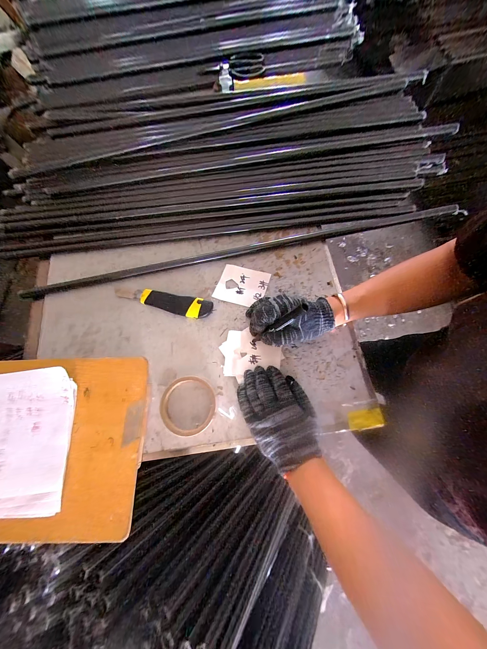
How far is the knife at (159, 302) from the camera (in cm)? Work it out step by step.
Edge pixels: (116, 294), (212, 311)
Physical span across the view ≈ 18.7 cm
Span in pixels = sqrt((212 - 116)^2 + (311 - 294)^2) = 97 px
Focal length ≈ 220 px
Distance from the camera = focal length * physical span / span in pixels = 220 * 18.7 / 97 = 42.4 cm
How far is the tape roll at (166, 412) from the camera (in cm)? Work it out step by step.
Edge pixels: (187, 376), (187, 437)
Physical span across the view ≈ 10.1 cm
Span in pixels = 437 - 376 = 61 px
Distance from the camera = focal length * physical span / span in pixels = 220 * 10.1 / 61 = 36.4 cm
